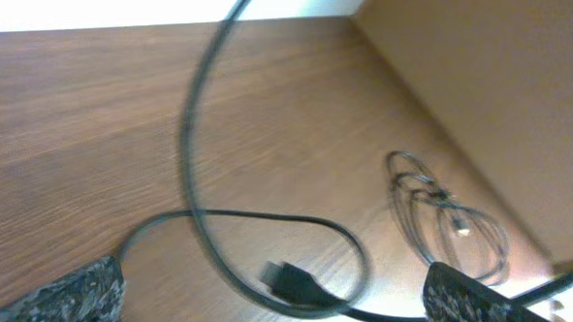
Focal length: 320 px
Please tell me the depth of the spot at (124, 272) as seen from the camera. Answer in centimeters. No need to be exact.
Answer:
27cm
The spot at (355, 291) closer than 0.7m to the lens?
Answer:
Yes
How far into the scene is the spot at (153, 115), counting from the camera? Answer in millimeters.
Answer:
363mm
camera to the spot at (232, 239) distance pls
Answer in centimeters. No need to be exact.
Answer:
34cm
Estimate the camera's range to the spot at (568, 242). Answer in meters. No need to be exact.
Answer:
0.75m
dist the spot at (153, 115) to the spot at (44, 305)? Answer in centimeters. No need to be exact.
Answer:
33cm
